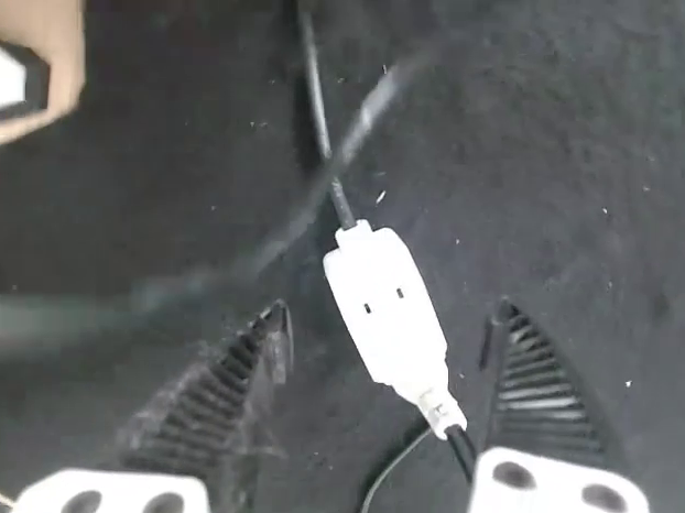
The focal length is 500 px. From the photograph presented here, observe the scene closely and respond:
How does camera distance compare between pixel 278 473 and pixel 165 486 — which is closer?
pixel 165 486

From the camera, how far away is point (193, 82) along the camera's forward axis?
15.1 cm

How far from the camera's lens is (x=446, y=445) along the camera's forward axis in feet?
0.714

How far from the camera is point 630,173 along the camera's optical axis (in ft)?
0.603

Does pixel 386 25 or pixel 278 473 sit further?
pixel 278 473

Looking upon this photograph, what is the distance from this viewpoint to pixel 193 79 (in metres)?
0.151

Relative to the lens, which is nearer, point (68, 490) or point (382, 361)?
point (68, 490)

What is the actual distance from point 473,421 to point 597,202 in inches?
4.01

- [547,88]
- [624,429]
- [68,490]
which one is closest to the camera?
[68,490]

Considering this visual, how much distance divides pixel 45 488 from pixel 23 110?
117 millimetres

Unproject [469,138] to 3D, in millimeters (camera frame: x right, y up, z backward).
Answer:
(43, 40, -170)

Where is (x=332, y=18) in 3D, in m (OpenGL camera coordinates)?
(-0.003, 0.072, -0.150)

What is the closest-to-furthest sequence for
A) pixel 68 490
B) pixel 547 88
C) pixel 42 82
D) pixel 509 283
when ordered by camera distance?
1. pixel 68 490
2. pixel 42 82
3. pixel 547 88
4. pixel 509 283

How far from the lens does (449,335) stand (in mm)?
198

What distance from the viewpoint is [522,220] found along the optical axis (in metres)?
0.184

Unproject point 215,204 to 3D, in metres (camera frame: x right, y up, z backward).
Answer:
(-0.042, 0.017, -0.165)

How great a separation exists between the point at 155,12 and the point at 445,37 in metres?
0.087

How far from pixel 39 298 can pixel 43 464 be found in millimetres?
69

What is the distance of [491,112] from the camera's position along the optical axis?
168 millimetres

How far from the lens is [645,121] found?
177 millimetres

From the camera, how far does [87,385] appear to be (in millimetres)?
180

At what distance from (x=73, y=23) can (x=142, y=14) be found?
0.064 feet

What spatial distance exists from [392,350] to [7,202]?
5.03 inches
